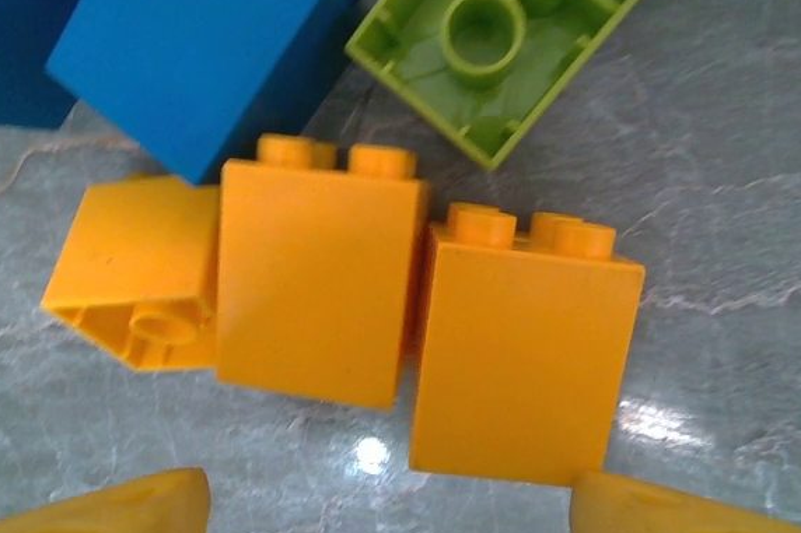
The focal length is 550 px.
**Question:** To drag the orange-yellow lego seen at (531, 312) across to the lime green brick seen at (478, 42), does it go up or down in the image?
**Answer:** up

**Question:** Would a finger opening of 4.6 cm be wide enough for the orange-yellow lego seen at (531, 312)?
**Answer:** yes

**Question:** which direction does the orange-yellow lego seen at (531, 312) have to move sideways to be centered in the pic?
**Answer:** left

